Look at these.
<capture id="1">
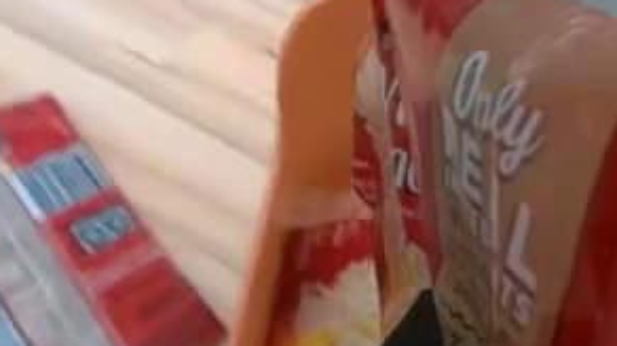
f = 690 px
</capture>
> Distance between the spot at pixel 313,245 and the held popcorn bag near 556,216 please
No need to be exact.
Around 22 centimetres.
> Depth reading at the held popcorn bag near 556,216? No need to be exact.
Around 6 centimetres.
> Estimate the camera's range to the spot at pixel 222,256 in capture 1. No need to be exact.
Around 33 centimetres.
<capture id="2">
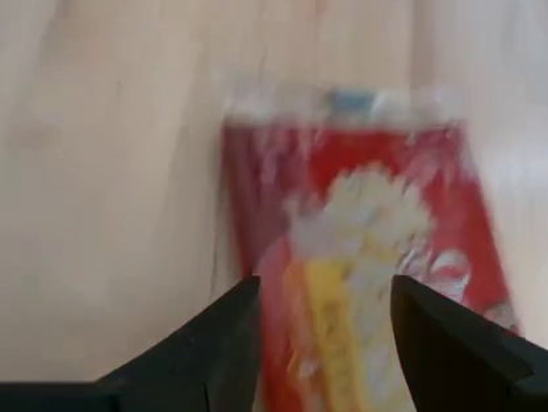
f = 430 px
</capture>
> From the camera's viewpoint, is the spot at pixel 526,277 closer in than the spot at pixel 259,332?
No.
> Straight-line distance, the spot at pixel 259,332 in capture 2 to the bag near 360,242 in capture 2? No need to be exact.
Around 5 centimetres.
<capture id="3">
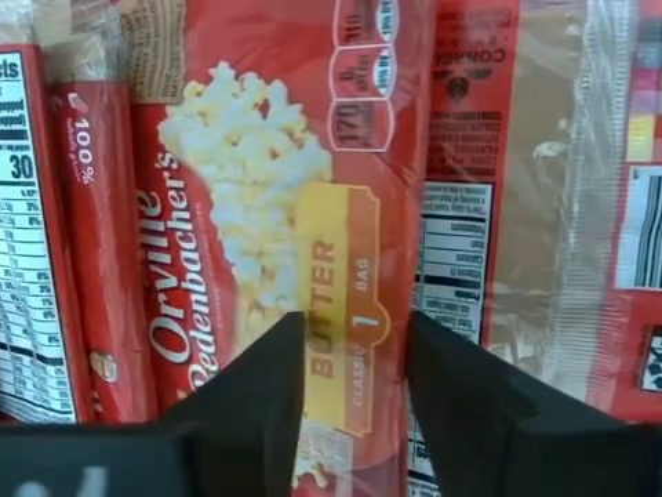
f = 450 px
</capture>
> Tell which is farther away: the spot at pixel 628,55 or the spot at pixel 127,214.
The spot at pixel 127,214.
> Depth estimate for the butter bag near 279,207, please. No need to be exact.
Around 10 centimetres.
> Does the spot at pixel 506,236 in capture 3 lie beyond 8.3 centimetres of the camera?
Yes.
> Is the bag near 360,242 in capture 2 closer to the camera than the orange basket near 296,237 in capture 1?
Yes.
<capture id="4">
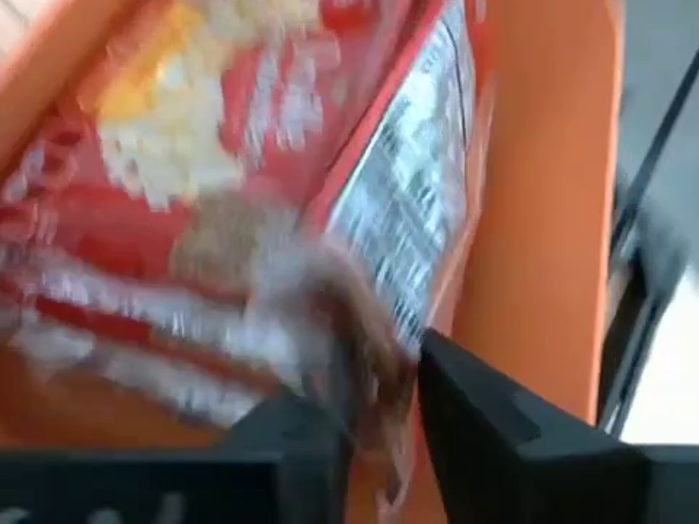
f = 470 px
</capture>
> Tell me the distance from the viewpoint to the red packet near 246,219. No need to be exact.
Around 14 centimetres.
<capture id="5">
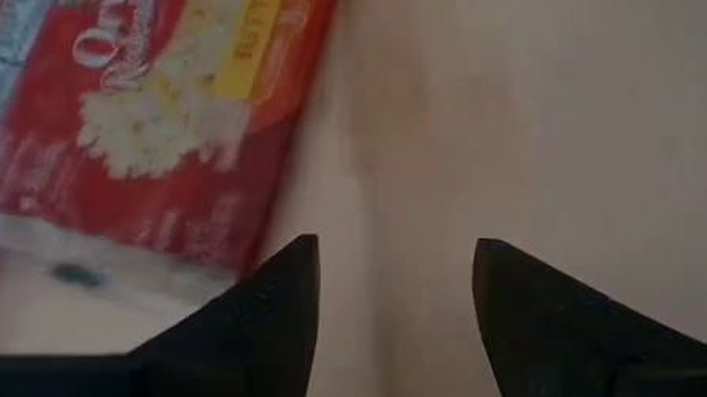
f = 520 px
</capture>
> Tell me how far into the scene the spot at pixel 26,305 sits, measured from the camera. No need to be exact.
Around 17 centimetres.
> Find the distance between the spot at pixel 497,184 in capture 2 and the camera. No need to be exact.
Around 19 centimetres.
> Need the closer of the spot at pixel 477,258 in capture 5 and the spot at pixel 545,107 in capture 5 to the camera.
The spot at pixel 477,258 in capture 5.
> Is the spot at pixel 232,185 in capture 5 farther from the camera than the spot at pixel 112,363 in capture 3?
Yes.
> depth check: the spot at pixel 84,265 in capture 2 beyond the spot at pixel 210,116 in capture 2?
No.
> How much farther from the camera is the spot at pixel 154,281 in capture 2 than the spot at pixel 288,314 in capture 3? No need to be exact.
2 centimetres.
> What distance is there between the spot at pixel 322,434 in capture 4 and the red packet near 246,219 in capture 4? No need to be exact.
Around 9 centimetres.
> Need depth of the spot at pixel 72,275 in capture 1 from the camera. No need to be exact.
Around 30 centimetres.
